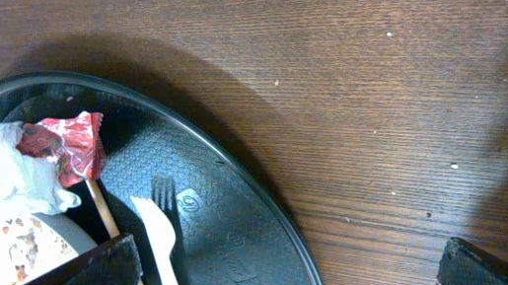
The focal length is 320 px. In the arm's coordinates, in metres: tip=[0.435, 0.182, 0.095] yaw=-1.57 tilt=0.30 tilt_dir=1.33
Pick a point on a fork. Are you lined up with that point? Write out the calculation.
Fork: pixel (161, 235)
Spot straight below the gripper: (340, 136)
Gap right in the picture ≈ -0.136 m
Gap up in the picture ≈ -0.098 m
Picture right, in the arm's axes = (cos(yaw), sin(yaw)) = (cos(-1.57), sin(-1.57)) = (0.001, -1.000)
Picture up, in the arm's axes = (-sin(yaw), cos(yaw)) = (1.000, 0.001)
Move = gap right × picture right + gap up × picture up = -0.136 × (0.001, -1.000) + (-0.098) × (1.000, 0.001) = (-0.098, 0.136) m
New position = tip + move = (0.435, 0.182) + (-0.098, 0.136) = (0.337, 0.318) m
Distance to move = √((-0.098)² + 0.136²) = 0.168 m
Lined up (within 0.02 m)? 0.168 ≥ 0.02, so no
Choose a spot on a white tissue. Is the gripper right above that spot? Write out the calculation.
White tissue: pixel (17, 176)
Spot straight below the gripper: (340, 136)
Gap right in the picture ≈ -0.237 m
Gap up in the picture ≈ -0.047 m
Picture right, in the arm's axes = (cos(yaw), sin(yaw)) = (cos(-1.57), sin(-1.57)) = (0.001, -1.000)
Picture up, in the arm's axes = (-sin(yaw), cos(yaw)) = (1.000, 0.001)
Move = gap right × picture right + gap up × picture up = -0.237 × (0.001, -1.000) + (-0.047) × (1.000, 0.001) = (-0.047, 0.237) m
New position = tip + move = (0.435, 0.182) + (-0.047, 0.237) = (0.388, 0.419) m
Distance to move = √((-0.047)² + 0.237²) = 0.242 m
Lined up (within 0.02 m)? 0.242 ≥ 0.02, so no
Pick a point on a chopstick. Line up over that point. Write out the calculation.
Chopstick: pixel (96, 191)
Spot straight below the gripper: (340, 136)
Gap right in the picture ≈ -0.192 m
Gap up in the picture ≈ -0.067 m
Picture right, in the arm's axes = (cos(yaw), sin(yaw)) = (cos(-1.57), sin(-1.57)) = (0.001, -1.000)
Picture up, in the arm's axes = (-sin(yaw), cos(yaw)) = (1.000, 0.001)
Move = gap right × picture right + gap up × picture up = -0.192 × (0.001, -1.000) + (-0.067) × (1.000, 0.001) = (-0.067, 0.192) m
New position = tip + move = (0.435, 0.182) + (-0.067, 0.192) = (0.368, 0.374) m
Distance to move = √((-0.067)² + 0.192²) = 0.203 m
Lined up before moving (within 0.02 m)? 0.203 ≥ 0.02, so no
